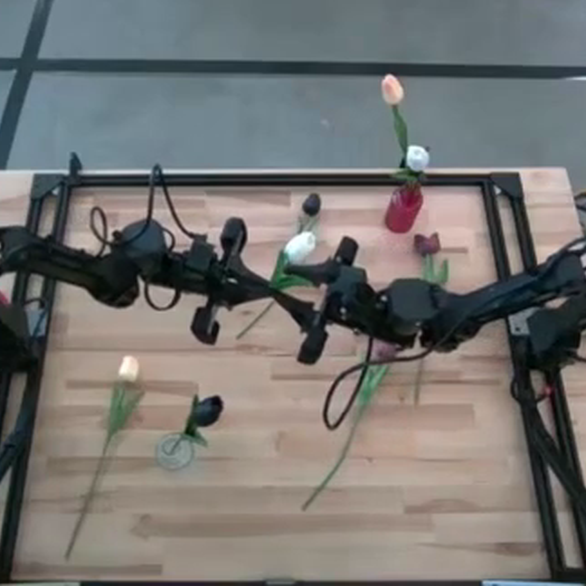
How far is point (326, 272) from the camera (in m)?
0.82
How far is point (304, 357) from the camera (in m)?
0.78
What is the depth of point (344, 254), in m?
0.82
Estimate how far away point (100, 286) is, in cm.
83.9
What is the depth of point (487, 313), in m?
0.75
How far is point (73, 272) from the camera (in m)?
0.78
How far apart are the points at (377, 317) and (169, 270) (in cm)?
30.8
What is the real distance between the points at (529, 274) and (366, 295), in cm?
20.7
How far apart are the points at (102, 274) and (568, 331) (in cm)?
69.3
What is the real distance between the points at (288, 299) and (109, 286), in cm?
26.2
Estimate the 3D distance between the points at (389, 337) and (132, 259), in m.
0.37
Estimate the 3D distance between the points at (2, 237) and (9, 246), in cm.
2.0
